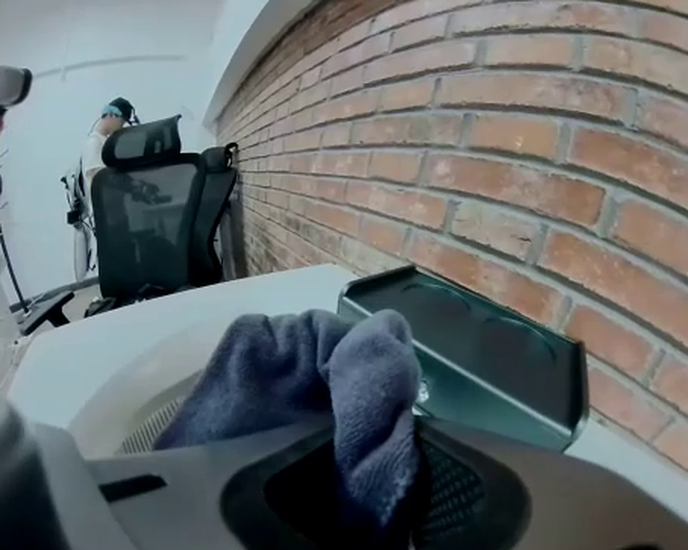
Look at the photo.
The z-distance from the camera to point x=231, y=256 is 175.9 cm.
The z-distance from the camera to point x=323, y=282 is 43.8 cm.
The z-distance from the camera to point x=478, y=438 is 6.3 cm.
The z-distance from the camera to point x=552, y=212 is 18.3 cm.
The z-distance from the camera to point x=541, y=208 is 19.1 cm.
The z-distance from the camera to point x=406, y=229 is 35.7 cm.
